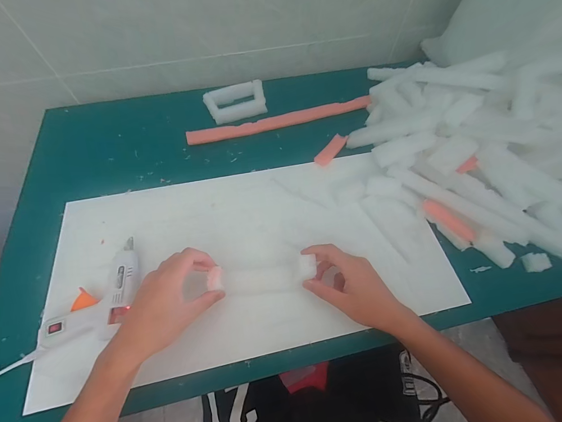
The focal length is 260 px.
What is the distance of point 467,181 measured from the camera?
1.272 feet

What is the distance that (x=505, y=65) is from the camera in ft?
1.423

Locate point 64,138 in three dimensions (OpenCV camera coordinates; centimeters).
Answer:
(-44.1, -14.7, 52.4)

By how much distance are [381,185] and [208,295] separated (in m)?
0.324

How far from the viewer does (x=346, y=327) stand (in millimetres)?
341

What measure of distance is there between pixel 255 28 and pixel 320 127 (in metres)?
0.258

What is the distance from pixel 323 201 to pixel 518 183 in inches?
11.38

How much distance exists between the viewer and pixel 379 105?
0.525m

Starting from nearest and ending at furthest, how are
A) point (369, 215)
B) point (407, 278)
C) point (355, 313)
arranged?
point (355, 313) → point (407, 278) → point (369, 215)

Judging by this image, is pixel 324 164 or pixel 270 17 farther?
pixel 270 17

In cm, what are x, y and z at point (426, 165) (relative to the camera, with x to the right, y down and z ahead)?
(23.8, -7.5, 42.1)

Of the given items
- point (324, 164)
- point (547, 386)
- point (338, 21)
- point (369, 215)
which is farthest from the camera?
point (547, 386)

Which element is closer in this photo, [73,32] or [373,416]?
[373,416]

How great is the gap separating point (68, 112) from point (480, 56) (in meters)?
0.843

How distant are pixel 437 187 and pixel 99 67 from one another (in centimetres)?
70.6

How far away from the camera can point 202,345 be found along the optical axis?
33.3cm

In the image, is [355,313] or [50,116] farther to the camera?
[50,116]

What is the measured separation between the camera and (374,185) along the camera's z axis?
1.456ft

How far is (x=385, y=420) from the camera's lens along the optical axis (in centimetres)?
41.2

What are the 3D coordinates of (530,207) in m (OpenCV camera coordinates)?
(0.377, -0.005, 0.388)

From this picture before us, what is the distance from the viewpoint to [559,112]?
0.372m

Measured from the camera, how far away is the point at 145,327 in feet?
0.884

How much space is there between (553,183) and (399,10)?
516 millimetres
